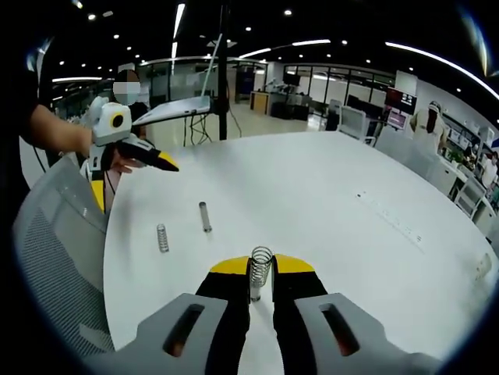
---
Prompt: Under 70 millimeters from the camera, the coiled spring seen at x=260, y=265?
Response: no

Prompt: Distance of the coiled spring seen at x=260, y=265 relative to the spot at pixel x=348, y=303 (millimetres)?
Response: Around 81 millimeters, point to point.

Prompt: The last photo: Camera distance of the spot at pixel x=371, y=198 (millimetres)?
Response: About 378 millimeters.

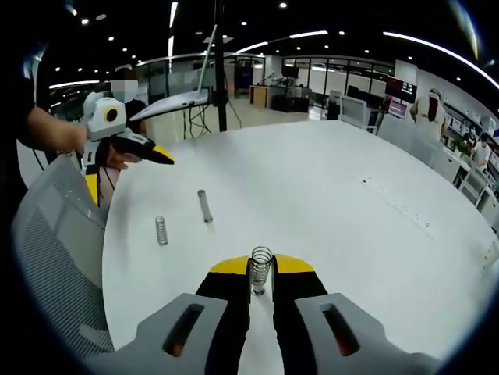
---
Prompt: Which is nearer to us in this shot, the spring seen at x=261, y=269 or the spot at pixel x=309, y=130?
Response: Closer: the spring seen at x=261, y=269

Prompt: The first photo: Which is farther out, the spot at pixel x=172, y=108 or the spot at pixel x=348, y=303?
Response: The spot at pixel x=172, y=108, it's more distant.

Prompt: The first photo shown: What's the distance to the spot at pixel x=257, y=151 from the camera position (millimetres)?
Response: Estimated at 576 millimeters.

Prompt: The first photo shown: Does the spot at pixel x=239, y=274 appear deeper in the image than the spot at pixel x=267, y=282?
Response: no

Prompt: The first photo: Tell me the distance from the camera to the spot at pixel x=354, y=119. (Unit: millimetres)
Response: That's 1985 millimeters.

